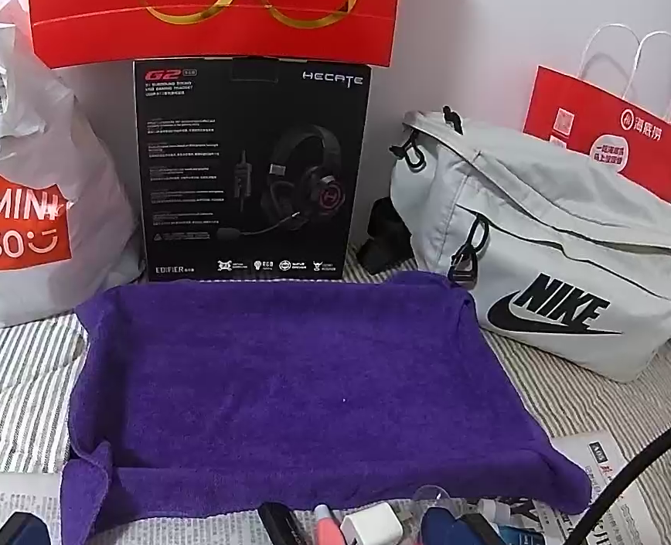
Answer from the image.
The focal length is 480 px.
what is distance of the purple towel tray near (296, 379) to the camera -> It's about 38 cm away.
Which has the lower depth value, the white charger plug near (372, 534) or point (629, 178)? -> That would be the white charger plug near (372, 534).
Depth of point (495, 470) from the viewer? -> It's roughly 29 cm from the lens.
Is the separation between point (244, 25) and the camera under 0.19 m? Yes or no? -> no
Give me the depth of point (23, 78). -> Roughly 27 cm.
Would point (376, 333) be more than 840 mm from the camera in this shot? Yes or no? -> no
